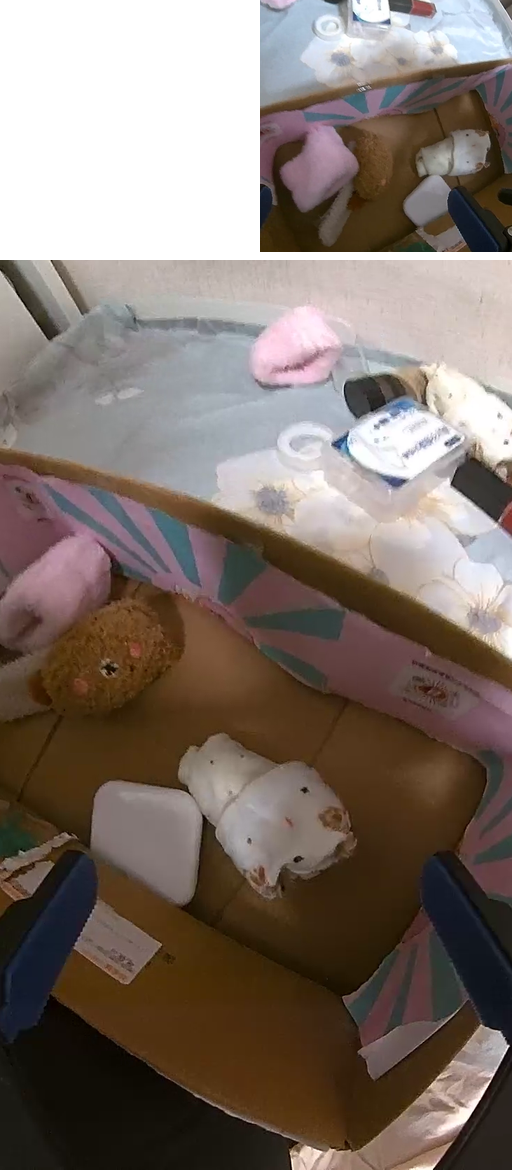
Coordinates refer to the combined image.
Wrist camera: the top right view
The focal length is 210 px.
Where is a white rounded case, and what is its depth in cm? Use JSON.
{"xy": [425, 199], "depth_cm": 23.9}
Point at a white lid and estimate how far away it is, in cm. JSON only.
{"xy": [328, 27], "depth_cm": 25.0}
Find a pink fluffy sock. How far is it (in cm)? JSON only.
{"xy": [320, 170], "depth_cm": 19.6}
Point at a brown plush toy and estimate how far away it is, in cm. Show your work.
Location: (371, 163)
Edge pixels: (372, 132), (374, 198)
Size in the image = √((374 - 372)² + (198 - 132)²) = 66 px
True size ≈ 7.2 cm
Distance = focal length · true size / size in the image = 210 · 7.2 / 66 = 22.9 cm
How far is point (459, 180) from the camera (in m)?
0.260
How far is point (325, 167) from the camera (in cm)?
19.7
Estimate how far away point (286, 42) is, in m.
0.236
